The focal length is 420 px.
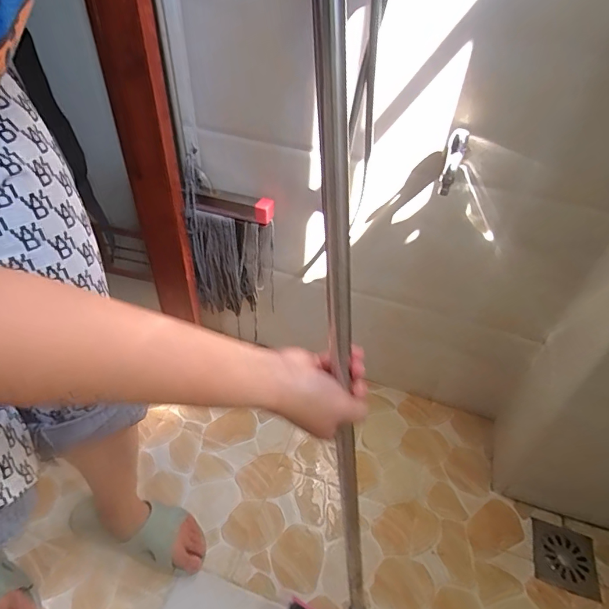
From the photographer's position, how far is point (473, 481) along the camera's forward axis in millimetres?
923

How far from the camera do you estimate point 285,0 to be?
593 millimetres

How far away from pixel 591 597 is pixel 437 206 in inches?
30.42

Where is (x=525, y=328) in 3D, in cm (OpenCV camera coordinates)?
(44.8, 4.8, 85.2)

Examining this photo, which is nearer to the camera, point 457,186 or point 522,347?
point 457,186

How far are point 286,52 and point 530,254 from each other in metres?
0.533

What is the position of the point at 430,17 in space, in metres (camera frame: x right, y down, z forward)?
(0.171, -0.388, 0.569)

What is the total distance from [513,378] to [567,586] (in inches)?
15.46

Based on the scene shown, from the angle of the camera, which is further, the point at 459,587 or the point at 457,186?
the point at 459,587

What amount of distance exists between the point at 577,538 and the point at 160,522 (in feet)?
2.717

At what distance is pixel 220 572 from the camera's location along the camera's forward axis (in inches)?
30.30

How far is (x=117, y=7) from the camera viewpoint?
563 mm

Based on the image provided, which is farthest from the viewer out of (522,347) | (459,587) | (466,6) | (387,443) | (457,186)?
(387,443)

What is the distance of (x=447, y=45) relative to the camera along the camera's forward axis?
1.888 ft

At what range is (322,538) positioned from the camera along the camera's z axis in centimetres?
82.0

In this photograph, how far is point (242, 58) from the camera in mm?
669

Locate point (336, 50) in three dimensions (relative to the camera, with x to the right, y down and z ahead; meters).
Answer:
(0.018, -0.145, 0.240)

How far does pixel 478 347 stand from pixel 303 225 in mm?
472

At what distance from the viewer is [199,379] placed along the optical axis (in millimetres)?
282

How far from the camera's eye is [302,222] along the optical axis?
855 millimetres

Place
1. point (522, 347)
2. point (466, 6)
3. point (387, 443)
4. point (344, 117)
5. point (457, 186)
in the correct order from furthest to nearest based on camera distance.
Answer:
point (387, 443) > point (522, 347) > point (457, 186) > point (466, 6) > point (344, 117)

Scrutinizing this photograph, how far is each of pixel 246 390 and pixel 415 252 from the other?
1.927 feet

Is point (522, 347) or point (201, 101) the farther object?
point (522, 347)
